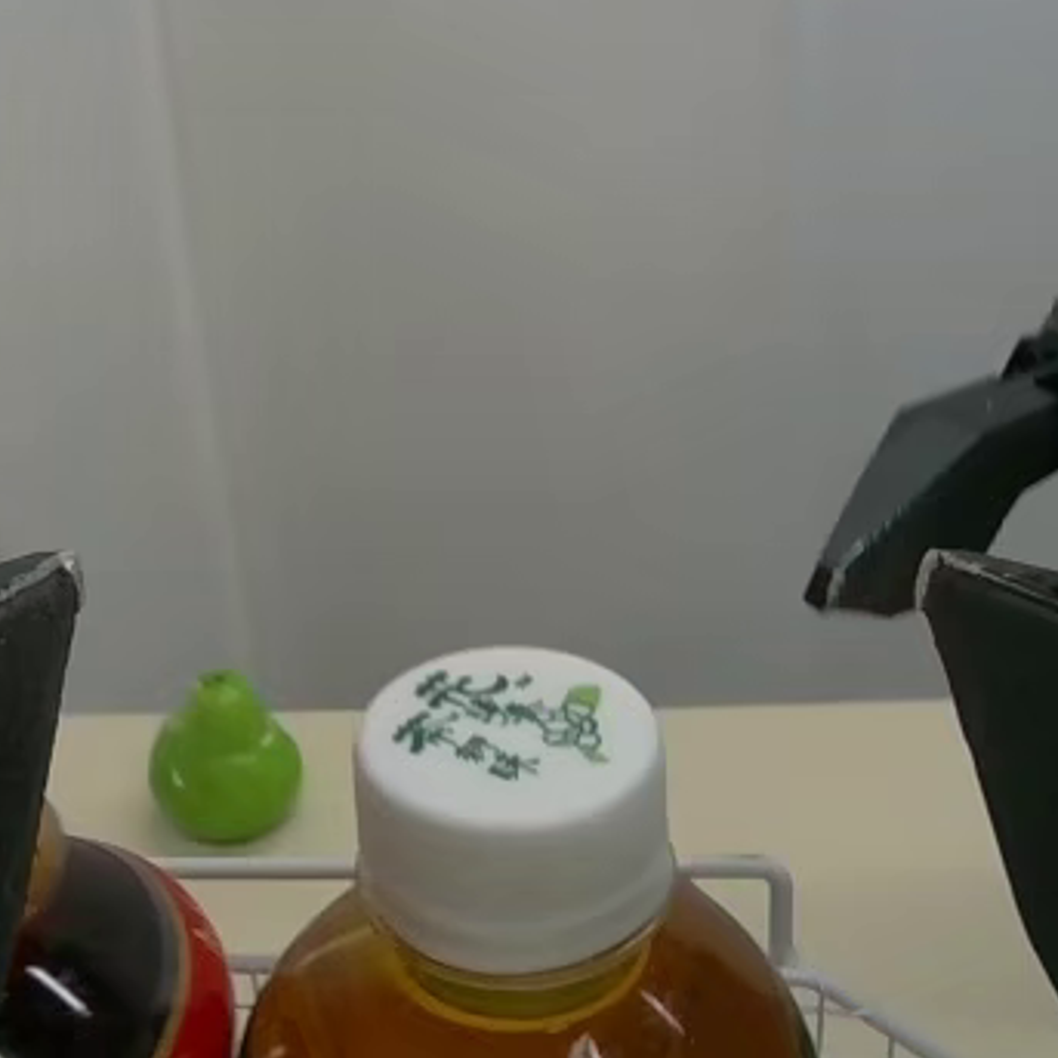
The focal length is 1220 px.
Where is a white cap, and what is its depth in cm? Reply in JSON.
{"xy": [507, 763], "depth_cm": 11.1}
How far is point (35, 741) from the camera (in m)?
0.088
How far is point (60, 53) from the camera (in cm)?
85.3
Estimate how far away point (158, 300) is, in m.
0.979
